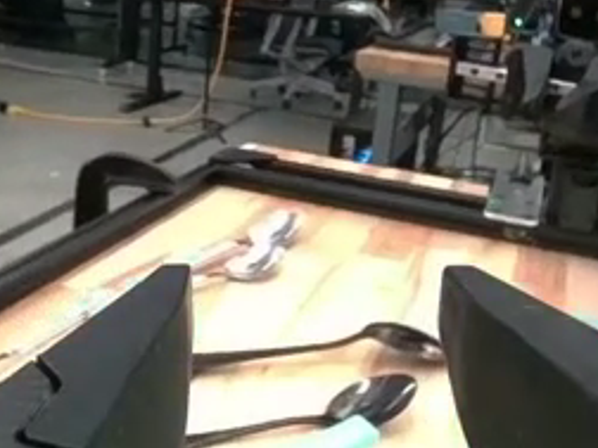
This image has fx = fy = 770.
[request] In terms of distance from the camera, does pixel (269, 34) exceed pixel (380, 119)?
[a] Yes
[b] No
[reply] a
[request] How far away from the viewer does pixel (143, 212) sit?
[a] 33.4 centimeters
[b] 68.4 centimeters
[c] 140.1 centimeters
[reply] b
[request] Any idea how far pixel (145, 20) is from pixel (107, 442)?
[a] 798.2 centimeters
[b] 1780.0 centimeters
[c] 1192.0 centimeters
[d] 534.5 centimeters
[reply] d
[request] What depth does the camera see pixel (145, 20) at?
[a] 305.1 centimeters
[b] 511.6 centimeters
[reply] b
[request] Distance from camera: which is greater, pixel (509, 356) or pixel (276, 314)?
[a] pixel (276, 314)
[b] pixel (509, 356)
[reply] a
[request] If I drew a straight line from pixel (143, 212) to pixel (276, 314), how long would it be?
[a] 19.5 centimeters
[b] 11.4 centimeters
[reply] a
